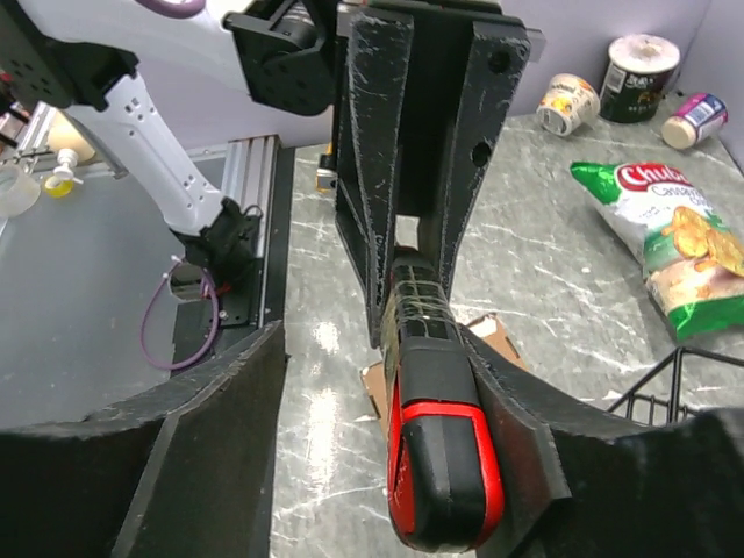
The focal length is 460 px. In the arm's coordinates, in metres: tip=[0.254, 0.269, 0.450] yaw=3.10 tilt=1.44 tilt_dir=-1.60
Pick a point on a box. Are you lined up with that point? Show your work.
Box: pixel (486, 326)
Spot straight below the gripper: (420, 498)
Gap right in the image ≈ 0.089 m
Gap up in the image ≈ 0.185 m
Image right, in the arm's axes = (cos(yaw), sin(yaw)) = (cos(3.10), sin(3.10)) = (-0.999, 0.042)
Image up, in the arm's axes = (-sin(yaw), cos(yaw)) = (-0.042, -0.999)
Move = gap right · image right + gap up · image up = 0.089 · (-0.999, 0.042) + 0.185 · (-0.042, -0.999) = (-0.097, -0.181) m
New position = tip + move = (0.254, 0.269) + (-0.097, -0.181) = (0.157, 0.088) m
Length of the move = √((-0.097)² + (-0.181)²) = 0.205 m
Lined up (within 0.02 m)? 0.205 ≥ 0.02, so no
